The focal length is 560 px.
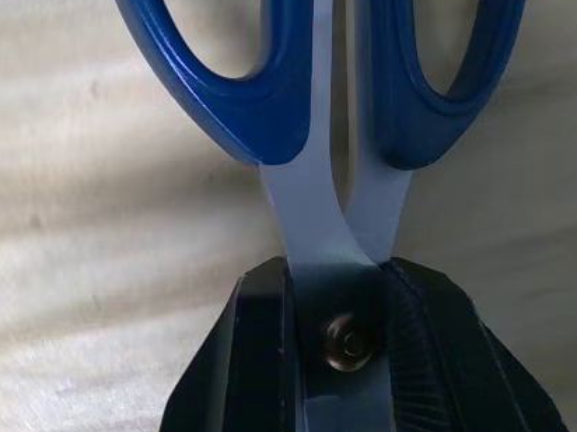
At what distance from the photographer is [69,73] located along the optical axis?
11.7 cm

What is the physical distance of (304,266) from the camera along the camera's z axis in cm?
9.0

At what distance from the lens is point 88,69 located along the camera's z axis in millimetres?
118

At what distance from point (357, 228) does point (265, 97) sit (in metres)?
0.03

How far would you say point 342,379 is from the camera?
0.09 m

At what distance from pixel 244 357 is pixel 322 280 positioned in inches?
1.01

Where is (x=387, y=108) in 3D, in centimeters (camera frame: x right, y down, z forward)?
(1.6, -1.7, 8.9)

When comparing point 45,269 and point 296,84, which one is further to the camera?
point 45,269

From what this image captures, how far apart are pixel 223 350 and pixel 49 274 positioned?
5.9cm

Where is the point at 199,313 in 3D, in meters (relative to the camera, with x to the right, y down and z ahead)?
(-0.018, 0.020, 0.113)

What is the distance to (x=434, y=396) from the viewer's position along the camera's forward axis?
0.07 metres

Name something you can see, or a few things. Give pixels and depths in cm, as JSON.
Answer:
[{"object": "dark blue scissors", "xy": [322, 60], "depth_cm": 9.0}]

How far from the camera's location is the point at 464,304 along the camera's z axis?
0.08 meters

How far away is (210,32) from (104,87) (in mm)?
25

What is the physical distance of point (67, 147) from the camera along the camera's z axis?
0.12 m

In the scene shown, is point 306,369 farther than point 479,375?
Yes

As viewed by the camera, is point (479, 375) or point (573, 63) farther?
point (573, 63)

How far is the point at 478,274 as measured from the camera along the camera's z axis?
0.11 m
